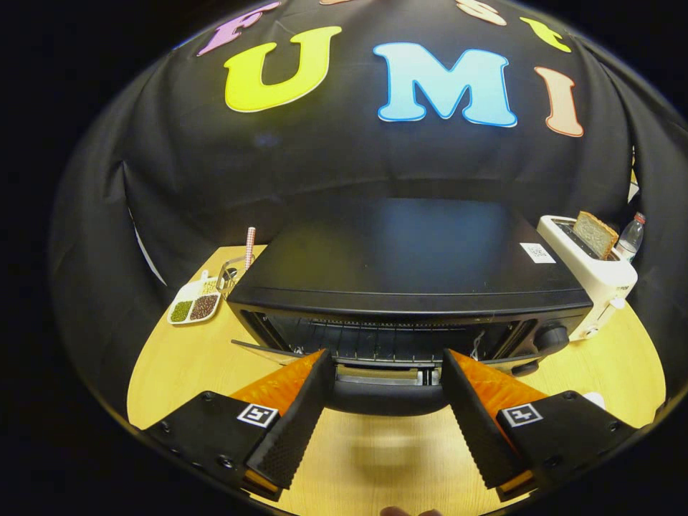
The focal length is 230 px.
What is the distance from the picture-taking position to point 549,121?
0.321m

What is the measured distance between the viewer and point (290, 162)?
52.4 cm

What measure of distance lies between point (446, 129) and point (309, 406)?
0.603 metres

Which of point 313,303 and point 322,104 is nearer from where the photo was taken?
point 313,303

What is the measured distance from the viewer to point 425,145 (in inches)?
18.17

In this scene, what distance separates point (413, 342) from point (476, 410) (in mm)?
227

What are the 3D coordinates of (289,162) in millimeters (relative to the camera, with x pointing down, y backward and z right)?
(-271, -524, -147)

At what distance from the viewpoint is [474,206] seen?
0.934ft

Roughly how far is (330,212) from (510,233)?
23.1 cm

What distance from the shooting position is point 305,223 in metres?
0.291

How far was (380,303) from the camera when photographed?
0.515 ft

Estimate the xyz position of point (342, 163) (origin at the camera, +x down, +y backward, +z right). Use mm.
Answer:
(-259, -516, -14)

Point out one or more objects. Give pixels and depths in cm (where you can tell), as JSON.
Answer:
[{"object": "black toaster oven", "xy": [408, 258], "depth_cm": 19.7}, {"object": "white pop-up toaster", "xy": [590, 276]}, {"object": "striped straw", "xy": [251, 240]}, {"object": "bottle", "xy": [631, 236]}, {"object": "wire rack", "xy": [386, 342]}]

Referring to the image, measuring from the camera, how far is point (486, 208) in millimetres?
273

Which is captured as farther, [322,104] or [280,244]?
[322,104]

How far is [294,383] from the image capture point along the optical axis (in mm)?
99

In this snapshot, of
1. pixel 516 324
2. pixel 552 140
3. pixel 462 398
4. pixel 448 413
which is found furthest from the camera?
pixel 552 140

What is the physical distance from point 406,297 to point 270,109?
0.588 metres
